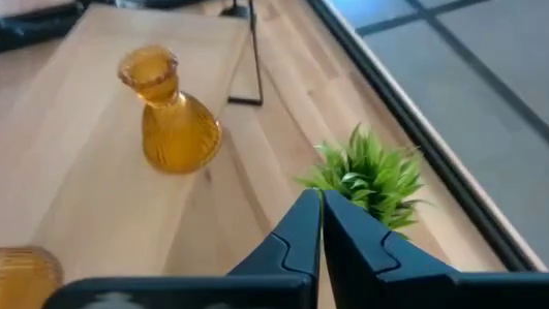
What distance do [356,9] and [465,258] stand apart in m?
1.911

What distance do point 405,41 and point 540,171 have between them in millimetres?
926

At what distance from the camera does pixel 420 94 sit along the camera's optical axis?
1628mm

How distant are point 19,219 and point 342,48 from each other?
49.2 centimetres

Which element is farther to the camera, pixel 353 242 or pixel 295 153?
pixel 295 153

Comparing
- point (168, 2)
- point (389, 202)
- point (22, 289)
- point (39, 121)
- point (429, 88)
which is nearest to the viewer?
point (22, 289)

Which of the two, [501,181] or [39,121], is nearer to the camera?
[39,121]

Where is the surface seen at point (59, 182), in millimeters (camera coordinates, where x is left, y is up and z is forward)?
(176, -23, 286)

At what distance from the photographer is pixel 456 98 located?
1.612 metres

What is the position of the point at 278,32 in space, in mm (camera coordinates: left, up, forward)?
(-8, 217, 599)

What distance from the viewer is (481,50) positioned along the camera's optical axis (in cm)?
178.4

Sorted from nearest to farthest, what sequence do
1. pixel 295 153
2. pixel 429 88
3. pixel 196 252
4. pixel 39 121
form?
pixel 39 121 < pixel 196 252 < pixel 295 153 < pixel 429 88

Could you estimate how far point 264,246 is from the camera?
7.1 cm

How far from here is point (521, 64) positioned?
1.721m

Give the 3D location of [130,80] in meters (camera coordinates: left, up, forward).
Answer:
(0.090, 0.047, 0.217)

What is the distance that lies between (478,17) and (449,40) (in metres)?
0.313

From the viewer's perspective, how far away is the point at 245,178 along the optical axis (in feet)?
1.469

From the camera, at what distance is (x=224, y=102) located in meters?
0.330

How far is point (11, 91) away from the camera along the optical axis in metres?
0.545

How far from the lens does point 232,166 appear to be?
45.8 centimetres

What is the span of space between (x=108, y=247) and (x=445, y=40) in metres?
2.030

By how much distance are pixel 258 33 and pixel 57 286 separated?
0.488 metres

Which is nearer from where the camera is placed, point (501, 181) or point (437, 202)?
point (437, 202)
